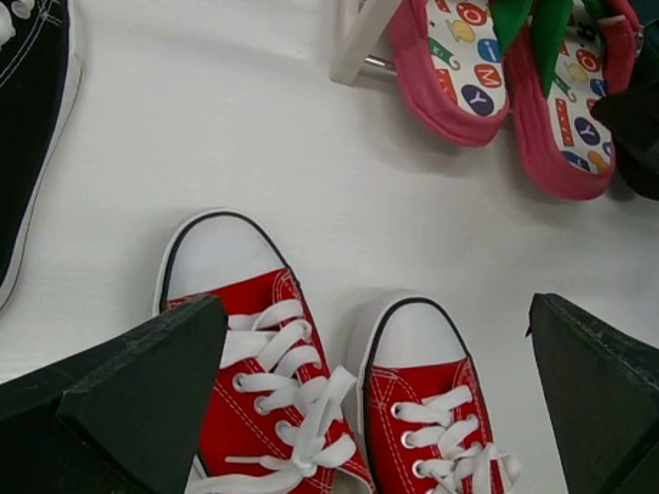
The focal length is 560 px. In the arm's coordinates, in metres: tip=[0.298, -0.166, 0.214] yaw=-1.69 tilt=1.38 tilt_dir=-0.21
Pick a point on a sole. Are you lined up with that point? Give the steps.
Sole: pixel (76, 35)
Spot straight below the gripper: (248, 406)
Error right in the image: about -0.125 m
Error up in the image: about 0.210 m
Image right, in the arm's axes = (cos(yaw), sin(yaw)) = (cos(-1.69), sin(-1.69)) = (-0.119, -0.993)
Image up, in the arm's axes = (-sin(yaw), cos(yaw)) = (0.993, -0.119)
Move = error right * image right + error up * image up = -0.125 * (-0.119, -0.993) + 0.210 * (0.993, -0.119) = (0.223, 0.099) m
Goal = tip + move = (0.298, -0.166) + (0.223, 0.099) = (0.521, -0.067) m
Distance to move = sqrt(0.223^2 + 0.099^2) = 0.244 m
Lined up (within 0.02 m)? 0.244 >= 0.02, so no
